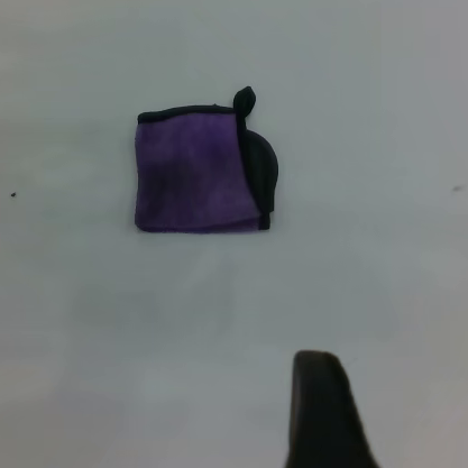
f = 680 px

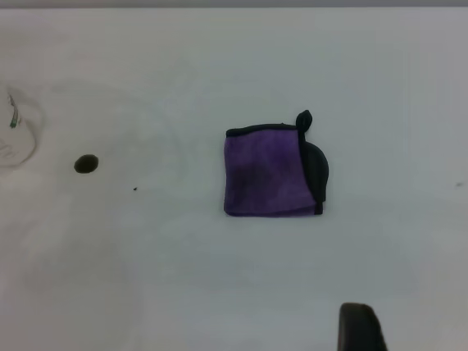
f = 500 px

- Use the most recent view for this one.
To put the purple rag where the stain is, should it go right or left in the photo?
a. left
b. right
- a
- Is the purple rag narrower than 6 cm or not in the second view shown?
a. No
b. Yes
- a
